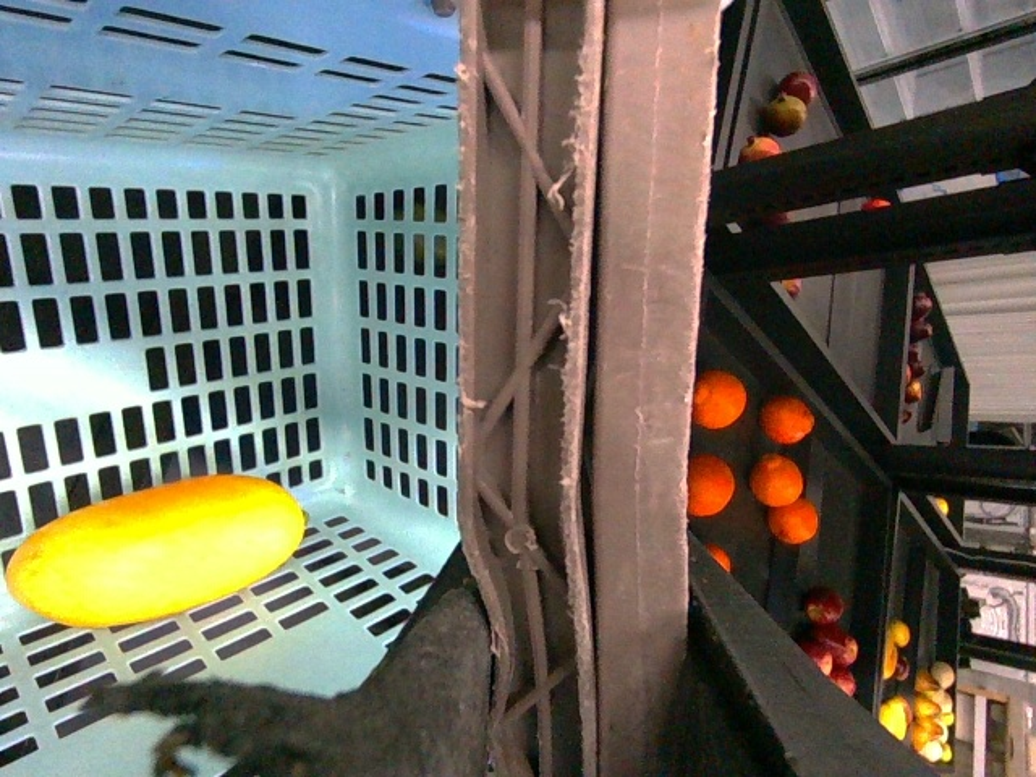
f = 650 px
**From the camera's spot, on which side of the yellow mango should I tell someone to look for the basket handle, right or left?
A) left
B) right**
B

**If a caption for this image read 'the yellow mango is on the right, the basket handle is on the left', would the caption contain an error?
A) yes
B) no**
A

